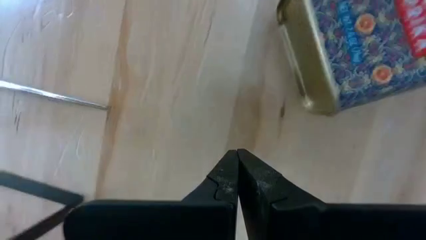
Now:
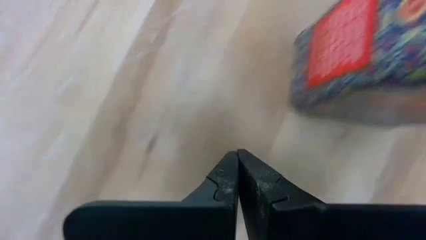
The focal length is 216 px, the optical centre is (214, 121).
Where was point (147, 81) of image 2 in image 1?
[262, 69]
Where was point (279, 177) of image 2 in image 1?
on the gripper
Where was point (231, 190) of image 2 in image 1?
on the gripper
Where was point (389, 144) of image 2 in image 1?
out of view
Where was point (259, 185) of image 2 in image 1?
on the gripper
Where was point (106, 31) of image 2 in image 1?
[223, 39]
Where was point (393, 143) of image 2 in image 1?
out of view
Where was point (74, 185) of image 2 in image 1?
hidden
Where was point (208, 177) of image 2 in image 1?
on the gripper
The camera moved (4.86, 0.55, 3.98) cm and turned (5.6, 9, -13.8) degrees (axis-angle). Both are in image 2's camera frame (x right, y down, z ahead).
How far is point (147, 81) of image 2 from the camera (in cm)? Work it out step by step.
Same point in image 1: (262, 69)
Lens distortion: small
With the camera's turn undone = (262, 69) rotated by (-5.6, -9, 13.8) degrees = (235, 100)
Shift in x = 235 − 147 = 88 px
Pixels from centre = 235 − 214 = 21 px
Depth = (focal length × move right − pixels from centre × move ahead) / shift = (216 × 4.86 − 21 × 3.98) / 88 = (1049.76 − 83.58) / 88 = 966.18 / 88 = 11.0 cm
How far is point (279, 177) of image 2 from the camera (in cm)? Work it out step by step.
Same point in image 1: it moves with the camera, so can't triangulate
Depth by eye ≈ 7.4 cm
